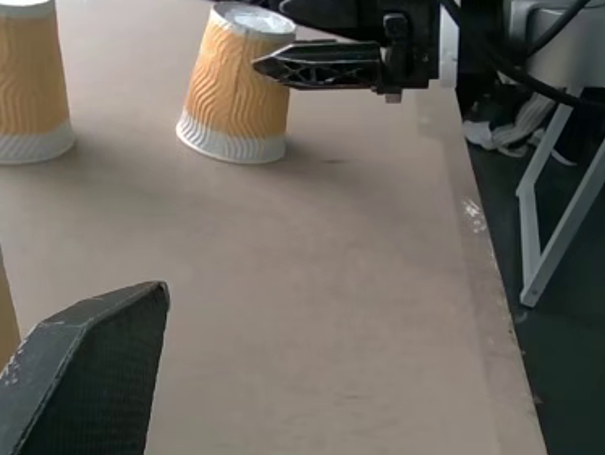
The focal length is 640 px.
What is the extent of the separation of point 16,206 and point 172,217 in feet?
0.254

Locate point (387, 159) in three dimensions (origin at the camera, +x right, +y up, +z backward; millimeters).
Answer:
(63, 50, -474)

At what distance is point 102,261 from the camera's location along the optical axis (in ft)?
1.012

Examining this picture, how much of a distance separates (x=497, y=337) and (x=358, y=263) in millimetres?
85

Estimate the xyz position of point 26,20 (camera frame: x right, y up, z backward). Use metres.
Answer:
(-0.141, 0.106, -0.340)

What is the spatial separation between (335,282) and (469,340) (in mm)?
75

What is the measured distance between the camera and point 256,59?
0.382 m

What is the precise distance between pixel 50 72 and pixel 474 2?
235mm

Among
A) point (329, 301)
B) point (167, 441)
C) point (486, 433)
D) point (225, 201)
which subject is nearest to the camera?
point (167, 441)

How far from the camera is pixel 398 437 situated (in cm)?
25.7

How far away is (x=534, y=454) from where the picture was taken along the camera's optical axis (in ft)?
0.872

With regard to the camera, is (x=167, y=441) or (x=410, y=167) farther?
(x=410, y=167)

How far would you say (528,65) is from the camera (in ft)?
1.163

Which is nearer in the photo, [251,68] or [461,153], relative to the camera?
[251,68]

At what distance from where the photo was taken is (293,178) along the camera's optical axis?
1.378 feet

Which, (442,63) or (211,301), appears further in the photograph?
(442,63)

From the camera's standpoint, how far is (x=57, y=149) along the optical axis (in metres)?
0.378

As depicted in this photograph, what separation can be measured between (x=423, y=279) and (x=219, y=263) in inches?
4.49

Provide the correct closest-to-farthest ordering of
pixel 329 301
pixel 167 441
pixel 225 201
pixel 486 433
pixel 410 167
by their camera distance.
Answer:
pixel 167 441
pixel 486 433
pixel 329 301
pixel 225 201
pixel 410 167

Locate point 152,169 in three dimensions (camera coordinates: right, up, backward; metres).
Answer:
(-0.089, 0.034, -0.391)

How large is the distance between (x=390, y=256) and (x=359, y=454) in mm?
145

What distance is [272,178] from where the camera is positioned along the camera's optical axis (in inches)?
16.30

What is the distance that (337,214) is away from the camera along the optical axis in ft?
1.293
